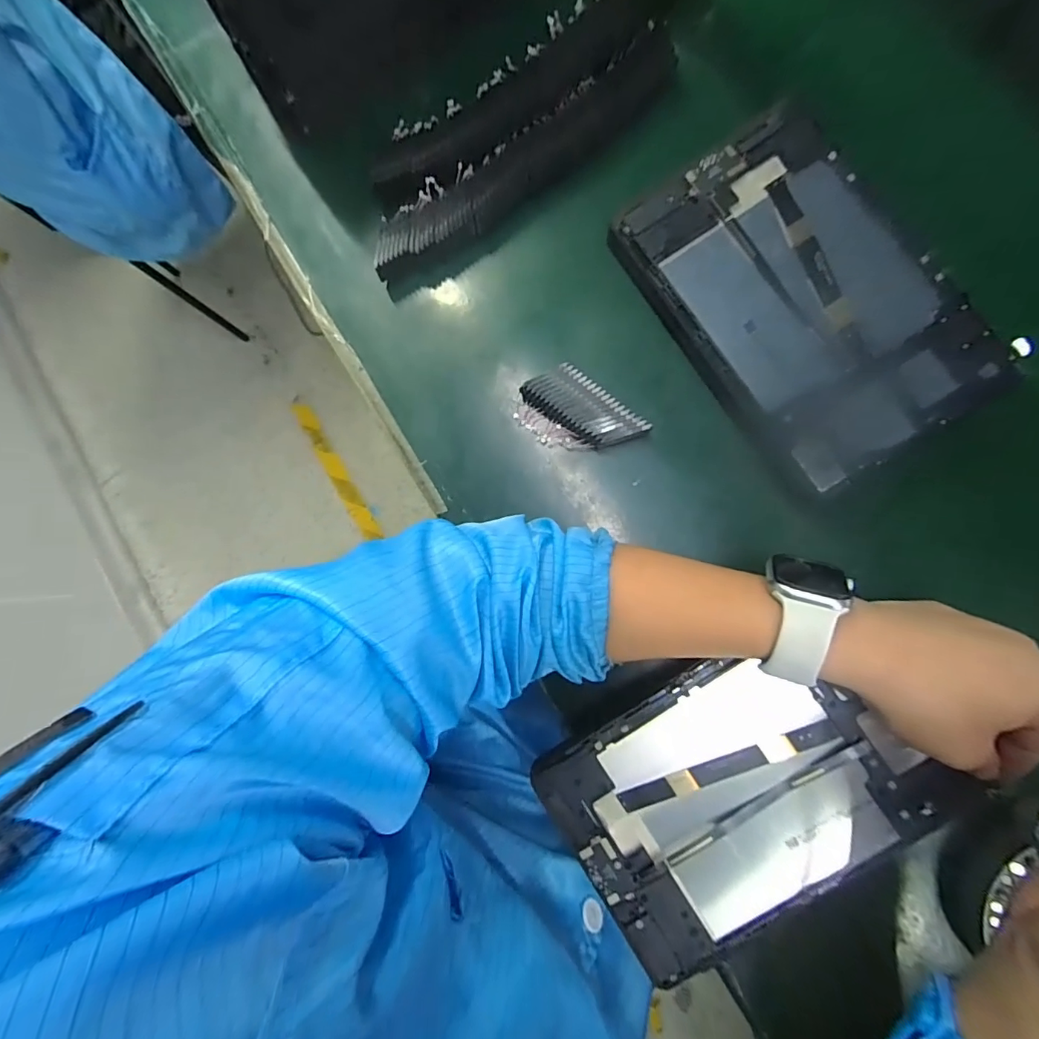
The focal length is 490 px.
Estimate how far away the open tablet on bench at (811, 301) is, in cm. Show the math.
Endpoints: (691, 165), (918, 439)
Real size ≈ 24.4 cm
Size in the image = √((918 − 691)² + (439 − 165)²) = 356 px
Depth = focal length × real size / size in the image = 490 × 24.4 / 356 = 33.6 cm
